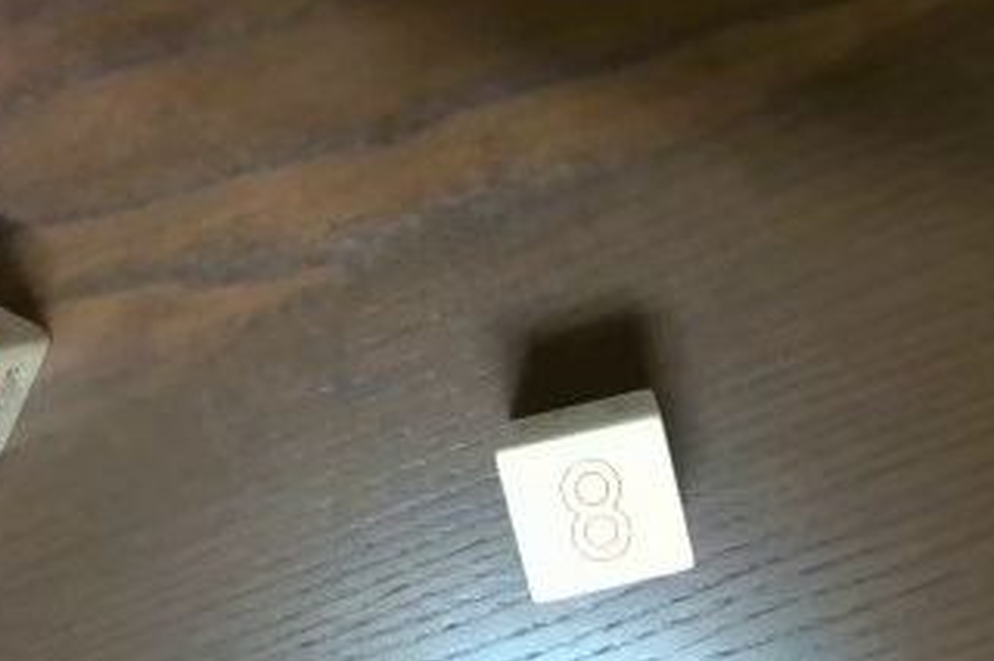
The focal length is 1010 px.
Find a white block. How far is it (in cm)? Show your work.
Pixel: (582, 457)
Edge pixels: (513, 517), (673, 478)
Size in the image = sqrt((673 - 513)^2 + (517 - 478)^2) = 165 px
True size ≈ 2.9 cm
Depth = focal length * true size / size in the image = 1010 * 2.9 / 165 = 17.8 cm
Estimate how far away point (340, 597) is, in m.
0.215
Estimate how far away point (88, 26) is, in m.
0.193
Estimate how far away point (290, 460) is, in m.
0.210
